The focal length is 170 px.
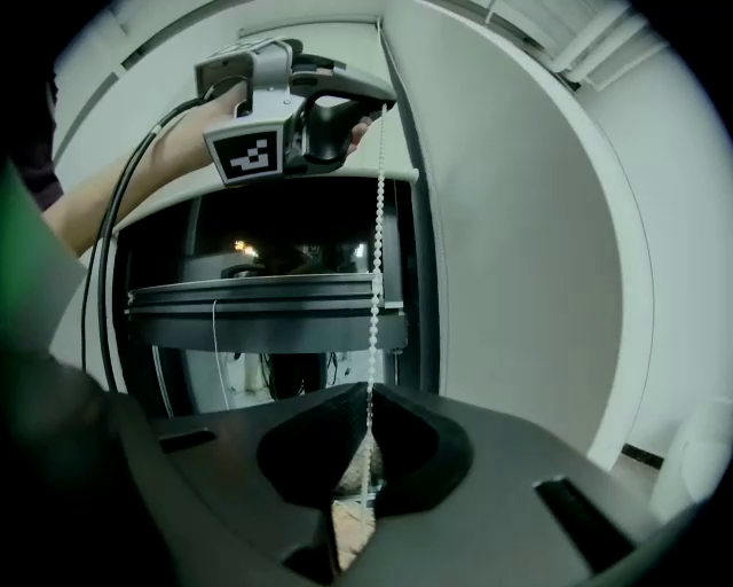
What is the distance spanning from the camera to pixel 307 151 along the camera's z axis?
0.411 ft

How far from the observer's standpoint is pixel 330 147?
13.1 cm

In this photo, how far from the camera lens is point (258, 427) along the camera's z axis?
0.046 m

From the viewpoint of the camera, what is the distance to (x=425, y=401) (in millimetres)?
76

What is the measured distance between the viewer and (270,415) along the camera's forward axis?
0.181ft
